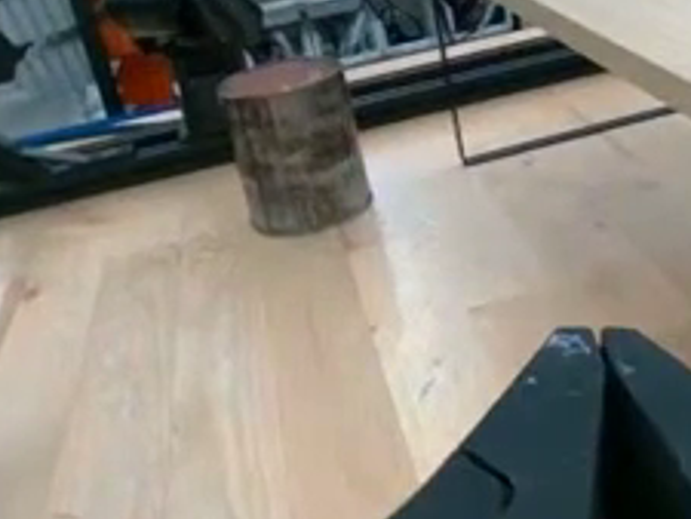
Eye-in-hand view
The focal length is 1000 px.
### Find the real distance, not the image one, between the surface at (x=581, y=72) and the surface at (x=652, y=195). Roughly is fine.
26 cm

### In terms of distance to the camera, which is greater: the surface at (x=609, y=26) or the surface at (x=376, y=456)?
the surface at (x=376, y=456)

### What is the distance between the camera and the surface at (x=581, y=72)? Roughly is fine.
77 cm

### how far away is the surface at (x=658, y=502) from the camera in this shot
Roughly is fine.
7 cm

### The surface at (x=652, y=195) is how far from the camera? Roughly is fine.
55 cm

